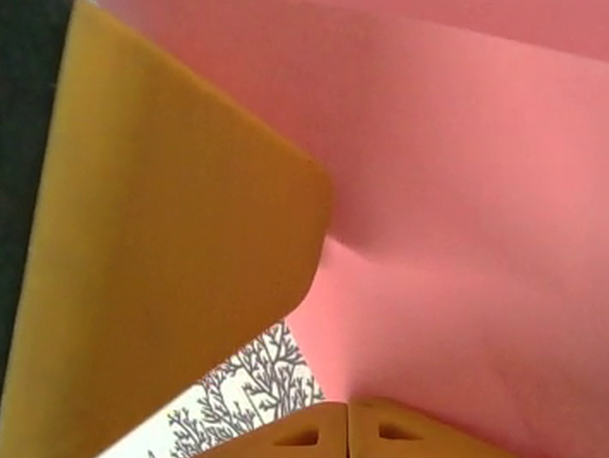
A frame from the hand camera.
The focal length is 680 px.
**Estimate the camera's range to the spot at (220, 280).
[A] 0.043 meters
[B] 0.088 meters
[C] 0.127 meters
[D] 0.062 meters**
[D]

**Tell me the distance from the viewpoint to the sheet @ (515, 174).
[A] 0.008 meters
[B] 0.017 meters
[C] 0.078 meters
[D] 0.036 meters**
[C]

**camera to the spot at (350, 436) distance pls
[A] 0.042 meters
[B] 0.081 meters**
[B]

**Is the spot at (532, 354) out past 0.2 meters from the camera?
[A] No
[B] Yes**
[A]

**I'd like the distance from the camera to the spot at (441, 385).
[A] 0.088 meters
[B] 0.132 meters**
[A]

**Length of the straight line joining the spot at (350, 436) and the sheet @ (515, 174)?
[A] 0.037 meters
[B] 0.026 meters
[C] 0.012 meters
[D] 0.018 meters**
[A]

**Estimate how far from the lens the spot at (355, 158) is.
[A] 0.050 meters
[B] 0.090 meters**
[B]

